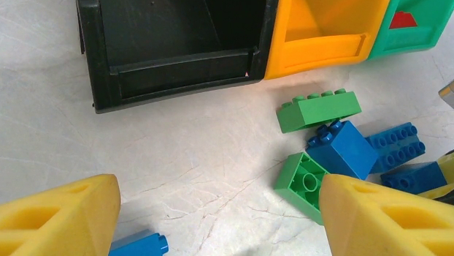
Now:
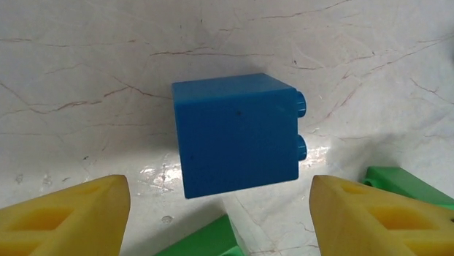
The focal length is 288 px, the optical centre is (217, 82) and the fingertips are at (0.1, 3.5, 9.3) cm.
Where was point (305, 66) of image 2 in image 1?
[175, 217]
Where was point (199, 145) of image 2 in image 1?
out of view
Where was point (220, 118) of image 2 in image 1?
out of view
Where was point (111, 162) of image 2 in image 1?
out of view
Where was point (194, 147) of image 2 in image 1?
out of view
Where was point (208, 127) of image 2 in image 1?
out of view
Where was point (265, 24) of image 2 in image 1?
[142, 196]
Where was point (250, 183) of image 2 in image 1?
out of view
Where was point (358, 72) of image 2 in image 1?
[211, 211]
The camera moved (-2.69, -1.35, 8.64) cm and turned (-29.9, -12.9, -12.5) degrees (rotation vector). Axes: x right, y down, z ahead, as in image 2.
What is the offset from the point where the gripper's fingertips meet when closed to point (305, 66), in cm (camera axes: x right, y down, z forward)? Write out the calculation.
Same point in image 1: (175, 217)
Lens distortion: small
Corrected for the turn = (175, 217) rotated by (29.9, 12.9, 12.5) degrees = (232, 54)
Disparity in x = 232 - 305 = -73 px
Pixels from centre = 232 - 217 = 15 px
Depth = (focal length * move right - pixels from centre * move ahead) / disparity = (288 * (-2.69) - 15 * 8.64) / (-73) = (-774.72 - 129.6) / (-73) = -904.32 / (-73) = 12.4 cm
Right of the camera = (x - centre x) * depth / focal length = (305 - 217) * 12.4 / 288 = 3.8 cm
Down from the camera = (y - centre y) * depth / focal length = (66 - 82) * 12.4 / 288 = -0.7 cm
Offset = (right, down, depth) - fingertips = (3.8, -0.7, 12.4) - (0.1, 3.5, 9.3) = (3.7, -4.2, 3.1) cm
Between the fingers? no
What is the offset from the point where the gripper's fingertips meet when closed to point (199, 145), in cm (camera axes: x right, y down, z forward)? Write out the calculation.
Same point in image 1: out of view, so can't triangulate
Depth by eye ~ 8.7 cm
Right of the camera = (x - centre x) * depth / focal length = (199 - 217) * 8.7 / 288 = -0.5 cm
Down from the camera = (y - centre y) * depth / focal length = (145 - 82) * 8.7 / 288 = 1.9 cm
Offset = (right, down, depth) - fingertips = (-0.5, 1.9, 8.7) - (0.1, 3.5, 9.3) = (-0.6, -1.6, -0.6) cm
Between the fingers? maybe
